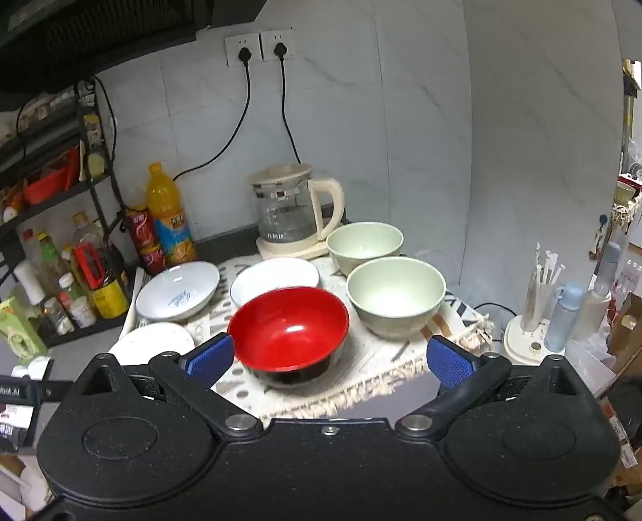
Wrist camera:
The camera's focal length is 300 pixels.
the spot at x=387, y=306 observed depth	0.502 m.
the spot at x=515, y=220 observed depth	0.883 m.
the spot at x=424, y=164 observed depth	0.914 m.
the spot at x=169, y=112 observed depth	0.562 m.
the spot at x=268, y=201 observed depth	0.600 m.
